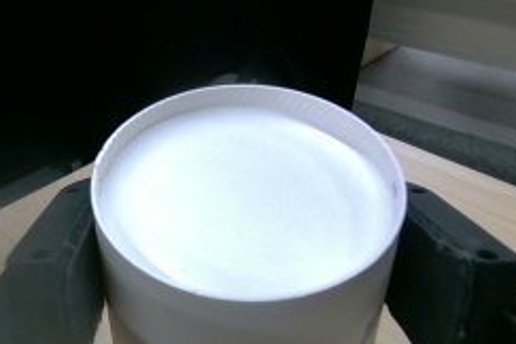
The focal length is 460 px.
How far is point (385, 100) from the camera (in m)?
1.957
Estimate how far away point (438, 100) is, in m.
1.848
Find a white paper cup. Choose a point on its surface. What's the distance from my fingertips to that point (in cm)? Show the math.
Where the fingertips would meet: pixel (235, 206), depth ≈ 11.2 cm
White paper cup: pixel (247, 185), depth ≈ 8.5 cm
Forward = object depth − fingertip depth = 8.5 − 11.2 = -2.7 cm
Right of the fingertips ≈ 0.0 cm
Down from the fingertips ≈ -0.5 cm
Total distance = √(forward² + right² + down²) = √((-2.7)² + 0.0² + (-0.5)²) = 2.7 cm
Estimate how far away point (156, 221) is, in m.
0.080
